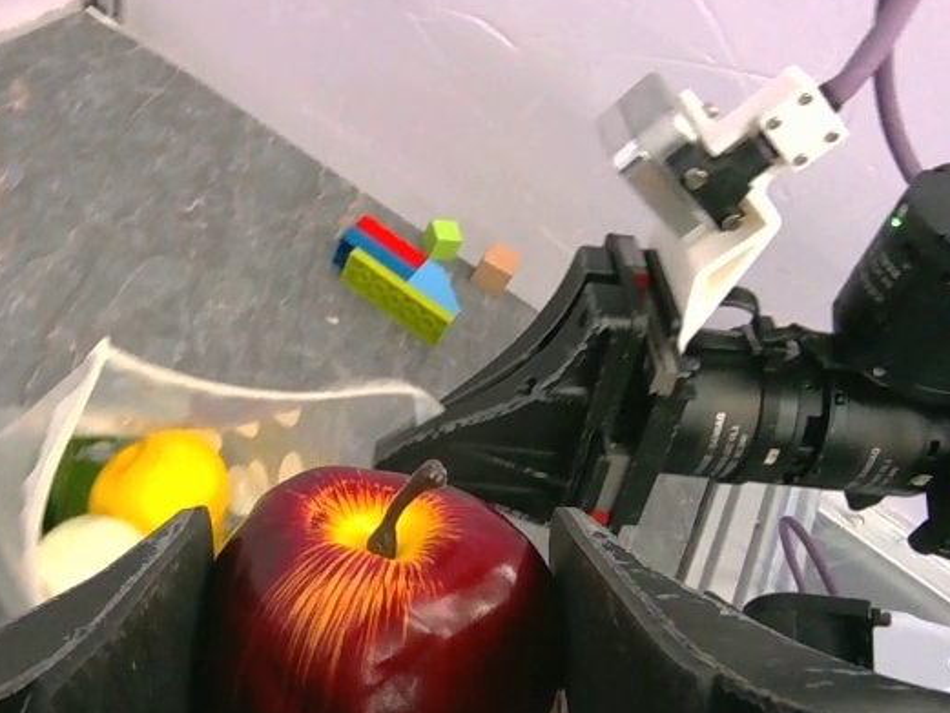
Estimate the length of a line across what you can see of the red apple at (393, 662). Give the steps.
True span ≈ 5.8 cm
Endpoints: (197, 662), (560, 662)
Span in pixels = 560 - 197 = 363 px
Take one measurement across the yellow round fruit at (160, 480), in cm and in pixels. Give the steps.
True span ≈ 6.5 cm
Endpoints: (99, 473), (228, 489)
Span in pixels = √((228 - 99)² + (489 - 473)²) = 130 px
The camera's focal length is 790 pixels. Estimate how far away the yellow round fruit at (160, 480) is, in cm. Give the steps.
Depth = focal length × true span / span in pixels = 790 × 6.5 / 130 = 39.5 cm
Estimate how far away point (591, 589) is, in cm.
11.6
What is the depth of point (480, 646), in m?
0.116
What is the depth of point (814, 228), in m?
0.580
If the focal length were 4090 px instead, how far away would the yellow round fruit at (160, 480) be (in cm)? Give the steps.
Depth = focal length × true span / span in pixels = 4090 × 6.5 / 130 = 204.5 cm
